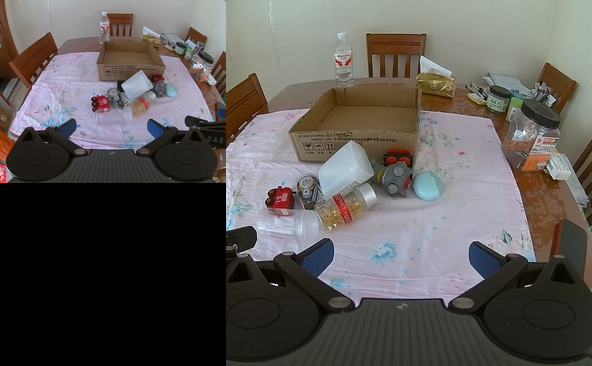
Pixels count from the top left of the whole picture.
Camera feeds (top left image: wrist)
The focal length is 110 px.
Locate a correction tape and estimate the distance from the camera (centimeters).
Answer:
[114,95], 34.1 centimeters

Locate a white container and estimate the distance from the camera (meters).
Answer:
[136, 85], 0.326 meters

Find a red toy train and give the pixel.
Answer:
(101, 104)

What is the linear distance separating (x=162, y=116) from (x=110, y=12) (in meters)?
1.38

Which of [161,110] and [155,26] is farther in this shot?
[155,26]

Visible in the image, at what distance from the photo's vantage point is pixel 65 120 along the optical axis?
0.30 m

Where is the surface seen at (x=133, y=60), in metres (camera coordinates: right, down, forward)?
(0.098, -0.152, 0.504)

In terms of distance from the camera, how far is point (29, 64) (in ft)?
1.52

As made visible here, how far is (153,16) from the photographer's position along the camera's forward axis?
1136 millimetres

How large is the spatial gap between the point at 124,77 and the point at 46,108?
0.30m

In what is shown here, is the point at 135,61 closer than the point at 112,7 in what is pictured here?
Yes

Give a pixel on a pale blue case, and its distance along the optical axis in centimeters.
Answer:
(171, 90), 35.6 centimeters

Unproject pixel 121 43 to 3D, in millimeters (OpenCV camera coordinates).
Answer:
(47, -257, 540)

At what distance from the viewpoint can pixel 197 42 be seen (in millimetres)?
473

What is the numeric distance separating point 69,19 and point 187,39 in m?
1.71

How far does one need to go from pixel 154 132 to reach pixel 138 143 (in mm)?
162

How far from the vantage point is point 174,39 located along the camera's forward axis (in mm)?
1123

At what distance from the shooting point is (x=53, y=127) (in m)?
0.09

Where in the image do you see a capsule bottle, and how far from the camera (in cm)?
(142, 104), 29.2 cm

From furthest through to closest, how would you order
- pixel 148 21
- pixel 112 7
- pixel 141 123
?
pixel 148 21, pixel 112 7, pixel 141 123

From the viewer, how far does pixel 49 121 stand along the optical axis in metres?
0.29

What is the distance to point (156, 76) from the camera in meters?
0.37

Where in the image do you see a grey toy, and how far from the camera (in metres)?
(160, 88), 0.338 metres
